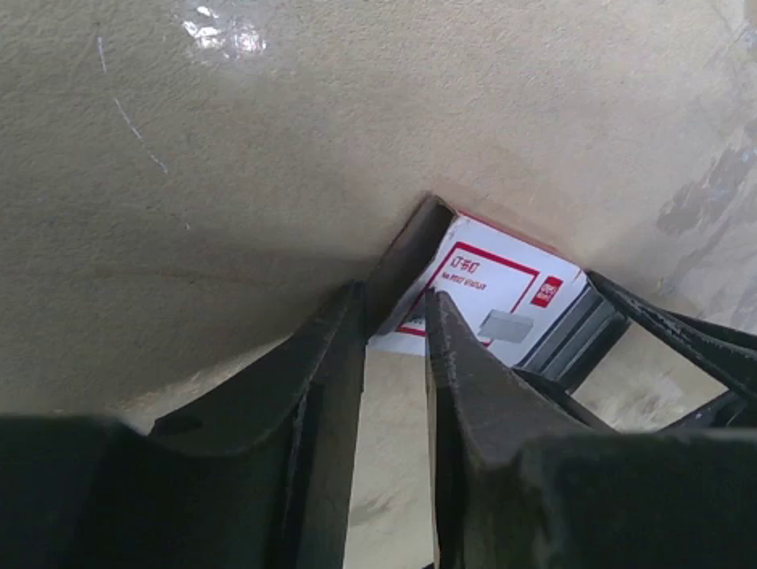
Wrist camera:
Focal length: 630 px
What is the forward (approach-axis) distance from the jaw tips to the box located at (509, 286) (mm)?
16

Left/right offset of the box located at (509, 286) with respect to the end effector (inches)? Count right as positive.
1.2

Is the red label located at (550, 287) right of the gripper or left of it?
right

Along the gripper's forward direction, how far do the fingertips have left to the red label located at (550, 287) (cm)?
2.4

